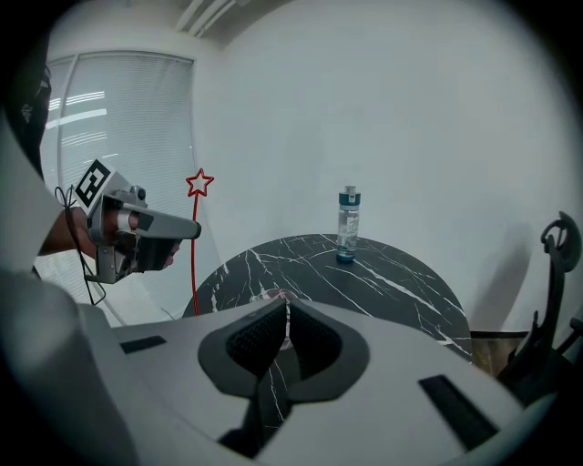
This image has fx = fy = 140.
### Which is nearest the camera out of the surface at <395, 189> and the surface at <364, 285>?
Options: the surface at <395, 189> | the surface at <364, 285>
the surface at <364, 285>

### how far between the surface at <332, 272> and the surface at <172, 304>
Options: 273.5 cm | 133.5 cm
133.5 cm

### Find the real distance, not the image one, between the surface at <395, 189> and the surface at <346, 262>.
Options: 82.6 cm | 26.4 cm | 46.7 cm
46.7 cm

### delta depth the surface at <169, 295> vs the surface at <346, 262>?
Options: 24.1 cm | 63.1 cm | 39.0 cm
39.0 cm

### Estimate depth: the surface at <270, 288>.
Options: 38.8 cm | 26.3 cm | 84.9 cm | 57.4 cm
38.8 cm

### Of the surface at <332, 272> and the surface at <172, 304>, which is a longer way from the camera?
Options: the surface at <332, 272> | the surface at <172, 304>
the surface at <172, 304>

